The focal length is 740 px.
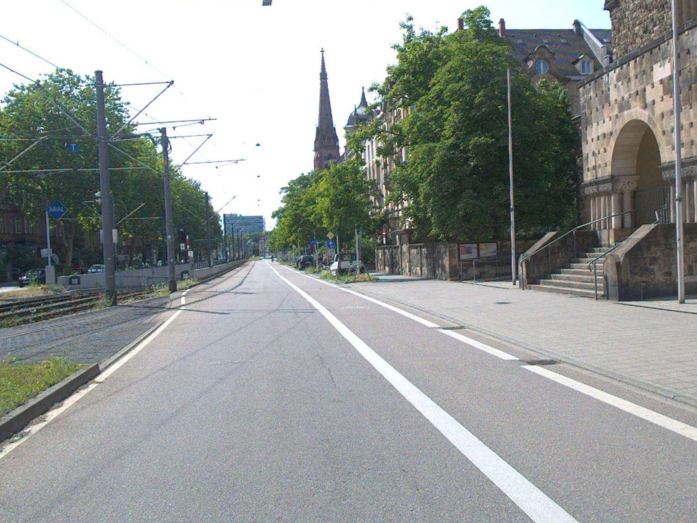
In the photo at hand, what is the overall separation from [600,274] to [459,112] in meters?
13.3

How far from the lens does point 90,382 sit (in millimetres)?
9610

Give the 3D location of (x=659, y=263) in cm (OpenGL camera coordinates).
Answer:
(798, -5, -1865)

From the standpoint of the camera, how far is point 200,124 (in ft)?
82.9

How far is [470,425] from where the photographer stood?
22.4 ft

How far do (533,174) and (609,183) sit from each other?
10.5 m

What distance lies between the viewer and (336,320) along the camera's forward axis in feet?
57.3

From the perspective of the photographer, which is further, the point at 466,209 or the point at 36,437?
the point at 466,209

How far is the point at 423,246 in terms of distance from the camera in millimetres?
39329

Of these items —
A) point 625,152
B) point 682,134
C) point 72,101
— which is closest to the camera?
point 682,134

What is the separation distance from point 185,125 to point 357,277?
57.7ft

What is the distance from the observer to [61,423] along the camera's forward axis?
7314mm

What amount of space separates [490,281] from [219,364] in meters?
20.8

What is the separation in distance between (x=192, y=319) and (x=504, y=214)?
18.0 m

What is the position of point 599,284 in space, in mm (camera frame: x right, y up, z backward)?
(6977, -612, -20345)

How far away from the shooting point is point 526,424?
6787mm

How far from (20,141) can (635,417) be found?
77584 mm

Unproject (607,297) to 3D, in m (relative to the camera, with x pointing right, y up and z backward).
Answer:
(6.81, -0.91, -19.20)

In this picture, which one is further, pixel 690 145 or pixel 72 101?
pixel 72 101

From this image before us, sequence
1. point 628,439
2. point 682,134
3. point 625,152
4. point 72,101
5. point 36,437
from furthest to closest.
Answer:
point 72,101, point 625,152, point 682,134, point 36,437, point 628,439

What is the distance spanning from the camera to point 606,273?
19264 millimetres

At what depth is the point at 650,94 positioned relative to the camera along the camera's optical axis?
2134cm

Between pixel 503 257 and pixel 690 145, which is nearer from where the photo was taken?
pixel 690 145
